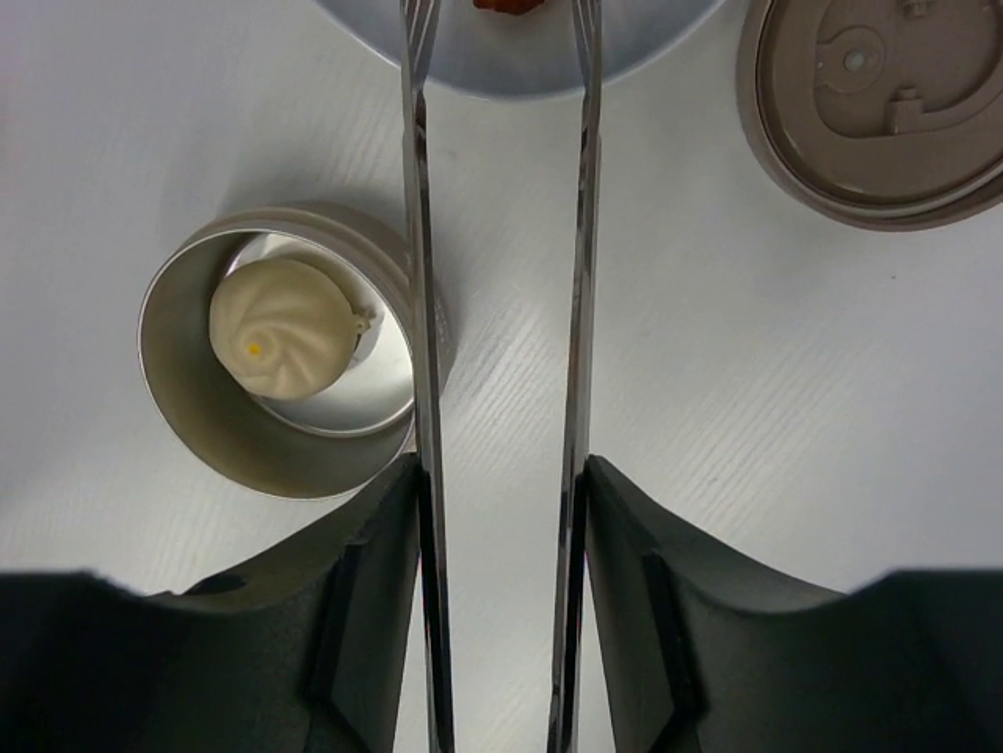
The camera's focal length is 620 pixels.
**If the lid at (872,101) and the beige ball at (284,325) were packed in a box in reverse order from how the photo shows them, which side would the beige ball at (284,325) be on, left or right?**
right

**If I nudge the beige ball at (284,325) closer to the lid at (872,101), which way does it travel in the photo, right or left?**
right

